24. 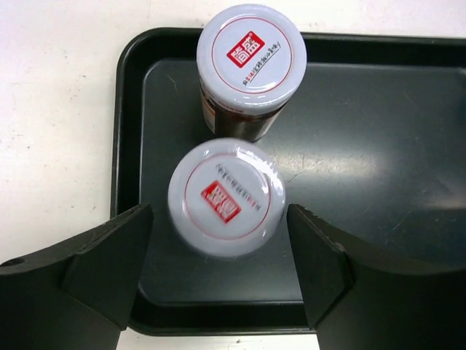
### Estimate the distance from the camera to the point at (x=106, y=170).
I'd say 9 inches.

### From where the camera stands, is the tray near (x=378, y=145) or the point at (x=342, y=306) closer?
Should be the point at (x=342, y=306).

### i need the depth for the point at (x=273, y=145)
Somewhere near 10 inches.

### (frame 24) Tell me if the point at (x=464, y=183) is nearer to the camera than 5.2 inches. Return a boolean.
false

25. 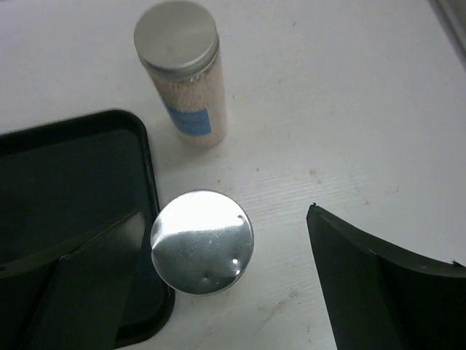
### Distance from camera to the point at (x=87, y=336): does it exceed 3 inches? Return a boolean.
true

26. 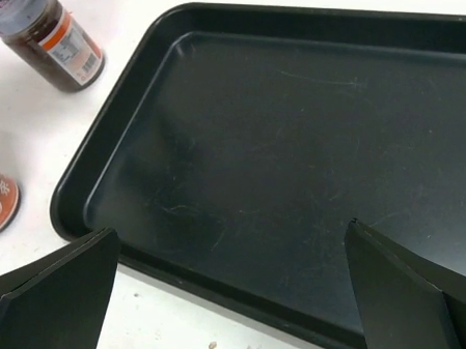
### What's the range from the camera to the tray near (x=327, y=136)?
Around 12 inches.

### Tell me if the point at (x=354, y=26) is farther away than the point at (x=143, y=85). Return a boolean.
false

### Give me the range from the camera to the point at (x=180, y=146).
13 inches, roughly.

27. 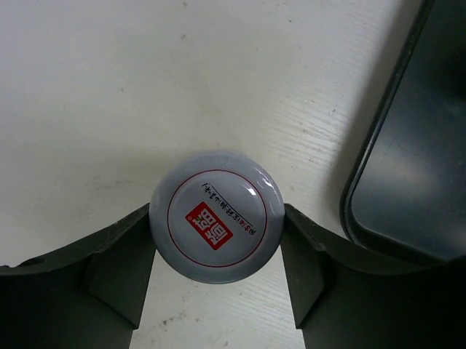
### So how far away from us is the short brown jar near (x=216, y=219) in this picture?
It's about 5 inches away.

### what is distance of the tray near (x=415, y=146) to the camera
About 9 inches.

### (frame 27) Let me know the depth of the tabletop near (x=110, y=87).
Its depth is about 9 inches.

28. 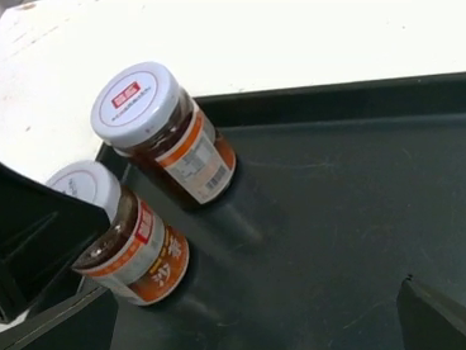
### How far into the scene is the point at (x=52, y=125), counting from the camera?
Somewhere near 21 inches.

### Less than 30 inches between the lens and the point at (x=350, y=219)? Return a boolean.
true

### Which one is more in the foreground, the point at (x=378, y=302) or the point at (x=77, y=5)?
The point at (x=378, y=302) is closer to the camera.

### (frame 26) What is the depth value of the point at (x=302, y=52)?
13 inches, roughly.

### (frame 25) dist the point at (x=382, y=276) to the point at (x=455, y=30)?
Just about 18 inches.

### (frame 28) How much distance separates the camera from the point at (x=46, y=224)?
10 inches, roughly.

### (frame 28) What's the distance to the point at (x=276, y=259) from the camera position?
13 inches or so.

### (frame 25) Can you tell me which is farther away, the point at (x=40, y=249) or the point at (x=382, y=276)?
The point at (x=40, y=249) lies farther out.

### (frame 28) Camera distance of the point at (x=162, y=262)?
The camera is 13 inches from the point at (x=162, y=262).

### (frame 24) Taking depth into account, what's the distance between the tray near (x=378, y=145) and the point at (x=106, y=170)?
9 inches

